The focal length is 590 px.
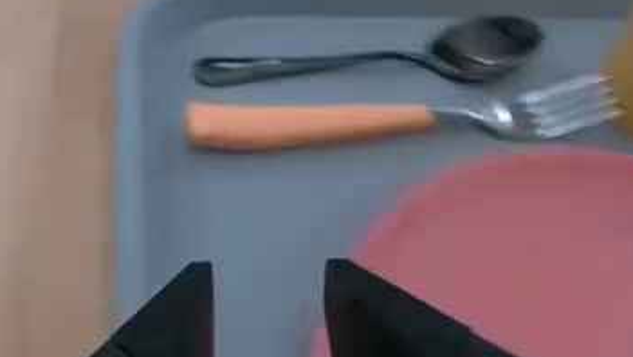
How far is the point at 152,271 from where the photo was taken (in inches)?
8.02

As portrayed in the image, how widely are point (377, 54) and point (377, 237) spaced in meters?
0.113

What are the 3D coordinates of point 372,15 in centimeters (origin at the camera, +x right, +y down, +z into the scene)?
(2.9, -8.7, 32.4)

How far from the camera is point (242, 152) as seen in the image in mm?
254

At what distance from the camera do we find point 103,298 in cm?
20.3

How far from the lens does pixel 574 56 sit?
334mm

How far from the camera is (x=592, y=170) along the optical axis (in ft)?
0.860

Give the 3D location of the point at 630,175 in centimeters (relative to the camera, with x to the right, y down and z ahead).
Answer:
(12.7, -0.1, 26.4)

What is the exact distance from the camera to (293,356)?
0.675 feet

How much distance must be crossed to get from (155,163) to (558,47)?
0.228m

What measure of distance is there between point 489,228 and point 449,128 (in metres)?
0.061

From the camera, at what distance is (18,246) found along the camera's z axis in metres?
0.208

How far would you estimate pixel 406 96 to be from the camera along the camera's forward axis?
0.962ft

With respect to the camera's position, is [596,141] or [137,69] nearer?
[137,69]

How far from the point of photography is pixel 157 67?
263mm

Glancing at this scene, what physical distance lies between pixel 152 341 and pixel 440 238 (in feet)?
0.579

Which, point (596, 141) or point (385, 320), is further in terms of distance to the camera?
point (596, 141)

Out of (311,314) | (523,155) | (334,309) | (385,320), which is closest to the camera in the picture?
(385,320)

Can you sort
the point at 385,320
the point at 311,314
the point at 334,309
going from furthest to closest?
the point at 311,314 → the point at 334,309 → the point at 385,320

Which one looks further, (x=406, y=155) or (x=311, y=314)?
(x=406, y=155)

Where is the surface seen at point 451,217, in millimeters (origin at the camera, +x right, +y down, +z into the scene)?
(51, 15, 238)

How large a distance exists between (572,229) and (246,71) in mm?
155

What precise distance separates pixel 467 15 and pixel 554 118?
0.078 m
